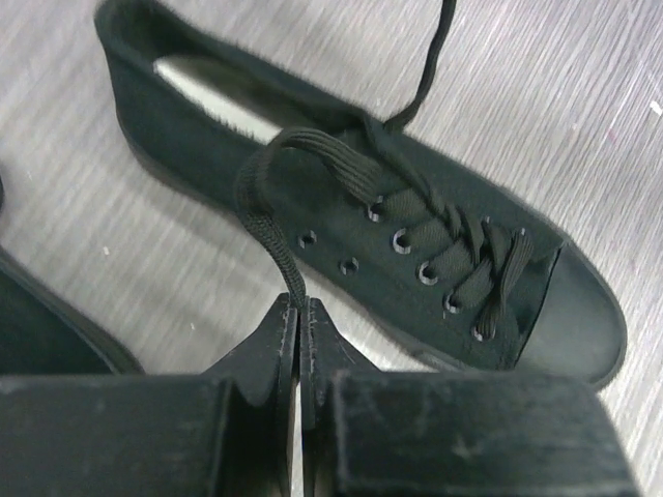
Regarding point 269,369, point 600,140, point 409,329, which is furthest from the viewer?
point 600,140

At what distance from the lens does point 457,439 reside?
0.105 feet

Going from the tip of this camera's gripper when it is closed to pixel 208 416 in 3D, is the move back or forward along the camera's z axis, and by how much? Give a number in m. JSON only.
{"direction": "back", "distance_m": 0.115}

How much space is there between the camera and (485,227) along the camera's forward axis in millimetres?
189

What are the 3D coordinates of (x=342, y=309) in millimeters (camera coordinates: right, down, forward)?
(5, 29, 218)

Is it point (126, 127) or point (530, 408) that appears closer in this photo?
point (530, 408)

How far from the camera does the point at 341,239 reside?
0.174 meters

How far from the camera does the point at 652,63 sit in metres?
0.270

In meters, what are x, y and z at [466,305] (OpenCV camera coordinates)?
(0.053, 0.023, 0.179)

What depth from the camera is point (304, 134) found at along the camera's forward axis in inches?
6.22

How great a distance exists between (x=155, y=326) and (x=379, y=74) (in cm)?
17.0

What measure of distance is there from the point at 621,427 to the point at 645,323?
5.6 centimetres

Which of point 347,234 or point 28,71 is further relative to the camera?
point 28,71

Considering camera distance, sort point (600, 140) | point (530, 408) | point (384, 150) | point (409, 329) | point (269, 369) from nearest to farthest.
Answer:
point (530, 408) → point (269, 369) → point (384, 150) → point (409, 329) → point (600, 140)

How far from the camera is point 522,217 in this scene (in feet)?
0.668

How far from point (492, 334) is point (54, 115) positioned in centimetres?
21.9

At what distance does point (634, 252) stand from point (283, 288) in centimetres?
19.3

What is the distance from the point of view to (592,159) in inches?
10.03

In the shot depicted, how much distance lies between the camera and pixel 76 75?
0.681 feet

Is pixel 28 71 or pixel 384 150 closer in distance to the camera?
pixel 384 150

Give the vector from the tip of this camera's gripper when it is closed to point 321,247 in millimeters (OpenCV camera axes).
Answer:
(8, -19, 28)

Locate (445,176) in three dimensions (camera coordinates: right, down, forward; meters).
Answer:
(0.050, -0.032, 0.199)

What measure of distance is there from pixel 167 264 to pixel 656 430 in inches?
10.39

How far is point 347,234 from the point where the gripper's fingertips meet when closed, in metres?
0.039

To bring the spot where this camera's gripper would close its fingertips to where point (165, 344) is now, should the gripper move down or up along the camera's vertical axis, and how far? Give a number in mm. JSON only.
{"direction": "down", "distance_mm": 25}

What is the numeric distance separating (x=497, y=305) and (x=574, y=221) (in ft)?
0.335

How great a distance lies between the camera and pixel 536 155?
0.249 m
